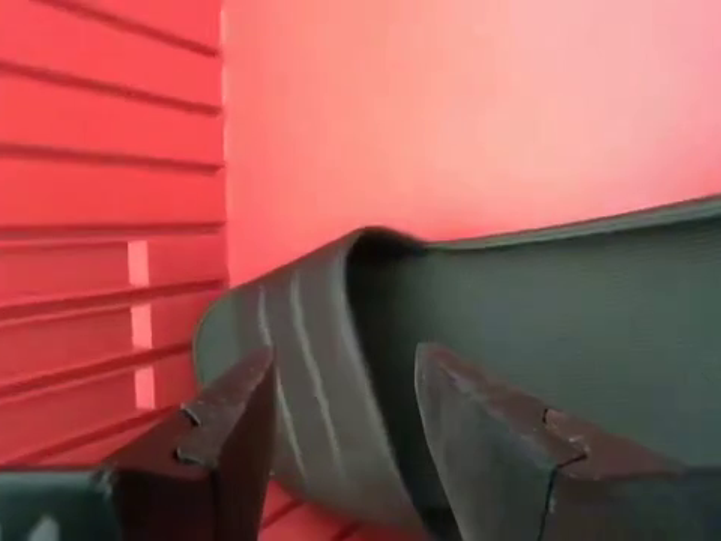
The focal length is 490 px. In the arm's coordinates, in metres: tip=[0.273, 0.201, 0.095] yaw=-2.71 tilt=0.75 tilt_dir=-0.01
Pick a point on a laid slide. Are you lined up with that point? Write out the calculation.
Laid slide: pixel (609, 310)
Going straight down, the gripper lands at: (469, 322)
Error right in the picture ≈ 0.041 m
Error up in the picture ≈ 0.007 m
Picture right, in the arm's axes = (cos(yaw), sin(yaw)) = (cos(-2.71), sin(-2.71)) = (-0.908, -0.418)
Picture up, in the arm's axes = (-sin(yaw), cos(yaw)) = (0.418, -0.908)
Move = error right · picture right + error up · picture up = 0.041 · (-0.908, -0.418) + 0.007 · (0.418, -0.908) = (-0.034, -0.023) m
Goal = tip + move = (0.273, 0.201) + (-0.034, -0.023) = (0.239, 0.178) m
Length of the move = √((-0.034)² + (-0.023)²) = 0.041 m
Lined up (within 0.02 m)? 0.041 ≥ 0.02, so no
